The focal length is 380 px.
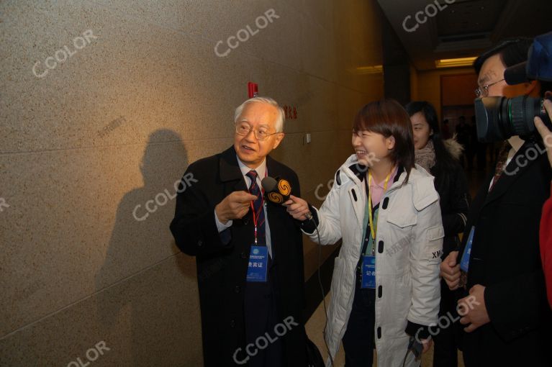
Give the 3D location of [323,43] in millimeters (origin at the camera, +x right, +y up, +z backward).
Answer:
(584, 1722, -4621)

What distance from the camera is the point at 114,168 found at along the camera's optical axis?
170 cm

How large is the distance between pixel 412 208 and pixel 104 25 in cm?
155

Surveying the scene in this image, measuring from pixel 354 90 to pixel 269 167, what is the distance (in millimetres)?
4811

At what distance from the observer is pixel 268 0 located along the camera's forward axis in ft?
10.4

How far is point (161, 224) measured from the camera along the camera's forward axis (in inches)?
78.8

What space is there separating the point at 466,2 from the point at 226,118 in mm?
8024

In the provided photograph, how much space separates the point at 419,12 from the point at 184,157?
7.84 meters

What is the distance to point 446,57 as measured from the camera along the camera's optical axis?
13.7 metres

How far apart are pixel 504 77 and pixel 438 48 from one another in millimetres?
12930

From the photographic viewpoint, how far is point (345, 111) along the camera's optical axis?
222 inches

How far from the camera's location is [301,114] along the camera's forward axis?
3871 millimetres

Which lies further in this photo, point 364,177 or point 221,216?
point 364,177

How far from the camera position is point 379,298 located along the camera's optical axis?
63.7 inches

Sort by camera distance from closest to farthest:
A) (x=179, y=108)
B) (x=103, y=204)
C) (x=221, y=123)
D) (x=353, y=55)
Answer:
1. (x=103, y=204)
2. (x=179, y=108)
3. (x=221, y=123)
4. (x=353, y=55)

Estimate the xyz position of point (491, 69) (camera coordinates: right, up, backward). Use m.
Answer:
(0.77, 0.41, -1.33)

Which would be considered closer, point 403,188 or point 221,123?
point 403,188

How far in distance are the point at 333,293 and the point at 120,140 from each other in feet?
4.03

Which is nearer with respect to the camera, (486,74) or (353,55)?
(486,74)

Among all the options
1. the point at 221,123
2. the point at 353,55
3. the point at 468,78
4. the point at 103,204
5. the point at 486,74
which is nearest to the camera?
the point at 486,74

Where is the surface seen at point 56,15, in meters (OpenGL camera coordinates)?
(-0.83, 0.63, -1.41)

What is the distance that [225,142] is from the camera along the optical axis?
2.52 m

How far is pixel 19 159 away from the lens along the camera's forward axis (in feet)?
4.26
